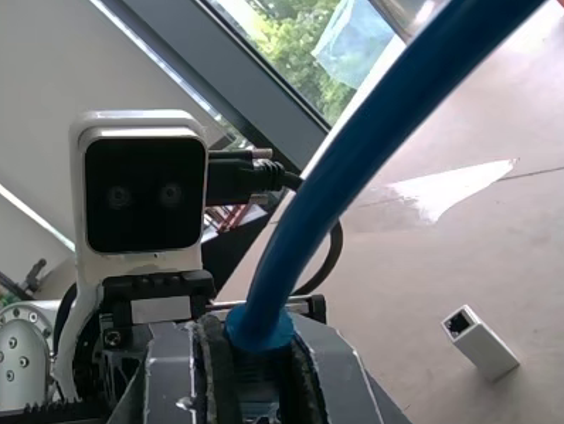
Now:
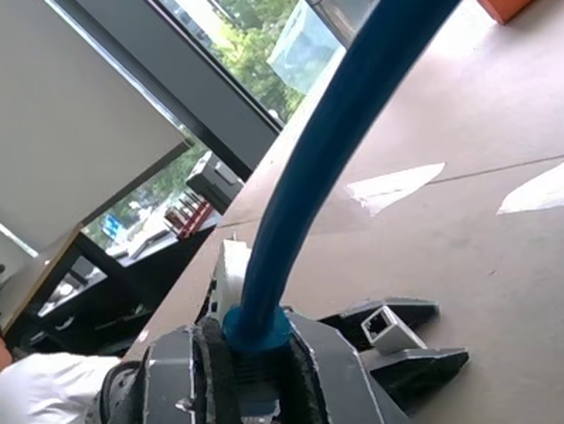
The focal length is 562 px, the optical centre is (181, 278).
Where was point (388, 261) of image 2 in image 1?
[460, 259]
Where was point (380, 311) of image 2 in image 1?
[460, 310]
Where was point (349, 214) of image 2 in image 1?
[413, 211]
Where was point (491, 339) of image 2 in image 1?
out of view
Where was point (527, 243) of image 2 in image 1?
out of view
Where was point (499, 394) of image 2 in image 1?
out of view
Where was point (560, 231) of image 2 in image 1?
out of view
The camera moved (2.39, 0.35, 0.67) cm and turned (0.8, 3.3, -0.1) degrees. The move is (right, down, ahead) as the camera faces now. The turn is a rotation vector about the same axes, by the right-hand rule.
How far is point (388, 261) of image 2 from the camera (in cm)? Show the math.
Match in image 1: (460, 259)
Lens distortion: small
Without the rotation = (460, 259) rotated by (-0.8, -3.3, 0.1) degrees = (421, 268)
Shift in x = 421 - 388 = 33 px
Pixels from centre = 421 - 181 = 240 px
Depth = (focal length * move right - pixels from centre * move ahead) / shift = (562 * 2.39 - 240 * 0.67) / 33 = (1343.18 - 160.8) / 33 = 1182.38 / 33 = 35.8 cm
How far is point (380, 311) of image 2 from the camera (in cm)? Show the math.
Match in image 1: (460, 310)
Lens distortion: small
Without the rotation = (460, 310) rotated by (-0.8, -3.3, 0.1) degrees = (421, 317)
Shift in x = 421 - 380 = 41 px
Pixels from centre = 421 - 181 = 240 px
Depth = (focal length * move right - pixels from centre * move ahead) / shift = (562 * 2.39 - 240 * 0.67) / 41 = (1343.18 - 160.8) / 41 = 1182.38 / 41 = 28.8 cm
